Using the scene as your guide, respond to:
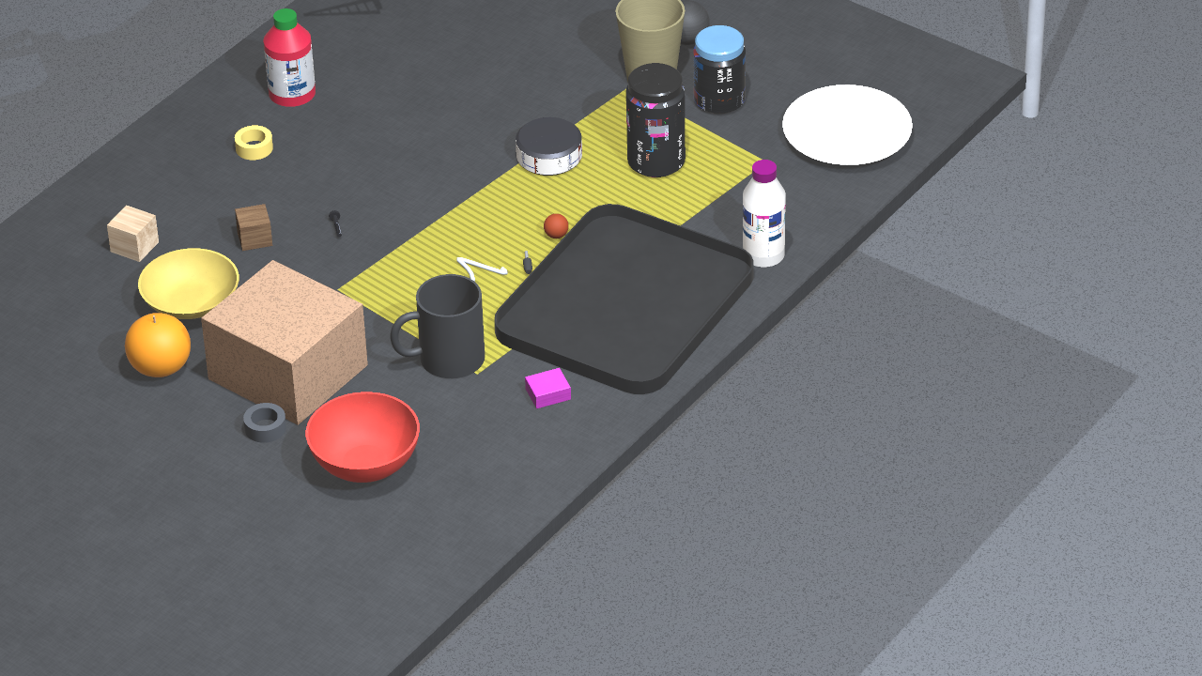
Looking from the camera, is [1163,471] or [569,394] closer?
[569,394]

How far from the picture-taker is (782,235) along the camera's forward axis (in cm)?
478.1

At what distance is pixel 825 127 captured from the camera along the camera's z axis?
5.00 meters

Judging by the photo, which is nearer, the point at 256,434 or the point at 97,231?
the point at 256,434

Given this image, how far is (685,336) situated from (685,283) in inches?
3.95

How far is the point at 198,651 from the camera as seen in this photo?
432.1cm

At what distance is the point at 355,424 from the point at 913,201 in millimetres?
1949

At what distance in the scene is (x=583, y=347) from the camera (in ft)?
15.37

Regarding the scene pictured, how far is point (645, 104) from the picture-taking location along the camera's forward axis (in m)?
4.86

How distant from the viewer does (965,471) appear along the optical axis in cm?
583.1

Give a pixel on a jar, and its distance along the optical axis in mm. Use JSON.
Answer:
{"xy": [719, 69], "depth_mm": 4975}

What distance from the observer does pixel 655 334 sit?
470.1cm

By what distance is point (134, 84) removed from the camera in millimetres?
6596

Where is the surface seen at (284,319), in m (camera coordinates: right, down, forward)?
(-0.378, -0.022, 4.590)

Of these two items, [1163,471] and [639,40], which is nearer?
[639,40]

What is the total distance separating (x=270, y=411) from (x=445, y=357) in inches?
8.65

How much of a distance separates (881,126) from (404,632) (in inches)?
42.17

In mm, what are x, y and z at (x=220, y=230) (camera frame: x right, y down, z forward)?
(-482, -136, 4874)
